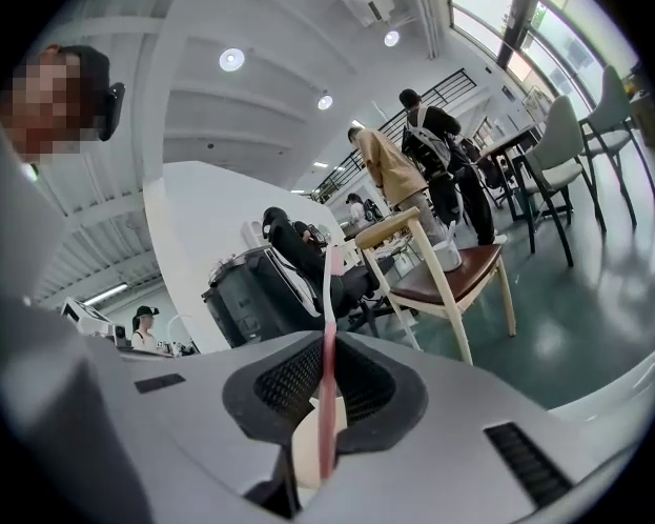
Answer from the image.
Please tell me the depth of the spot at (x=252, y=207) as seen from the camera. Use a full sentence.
The distance between the lens and the spot at (x=252, y=207) is 2833 mm.

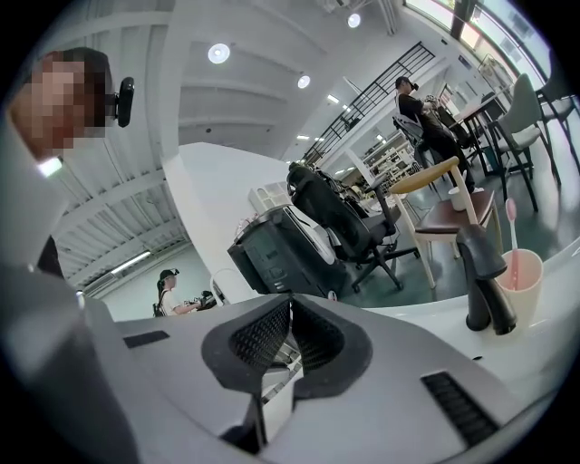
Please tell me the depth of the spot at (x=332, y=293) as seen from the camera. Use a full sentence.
The distance between the lens and the spot at (x=332, y=293) is 1121 mm.

